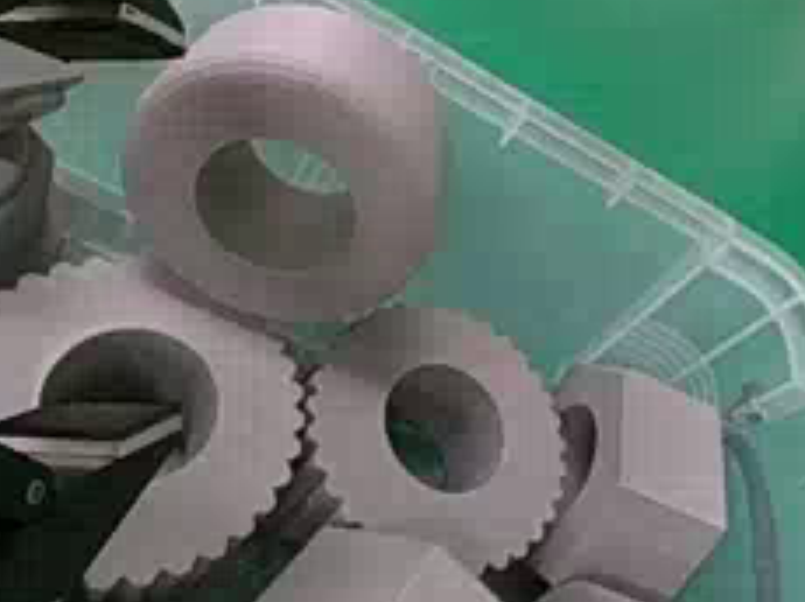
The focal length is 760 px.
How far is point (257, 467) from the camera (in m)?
0.241
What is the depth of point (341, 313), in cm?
25.8
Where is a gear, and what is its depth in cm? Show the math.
Location: (425, 372)
Edges: (318, 382), (561, 480)
Size in the image = √((561 − 318)² + (480 − 382)²) = 262 px
Actual size ≈ 9.9 cm
Depth = focal length × actual size / size in the image = 760 × 9.9 / 262 = 28.7 cm
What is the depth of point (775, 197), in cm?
63.5
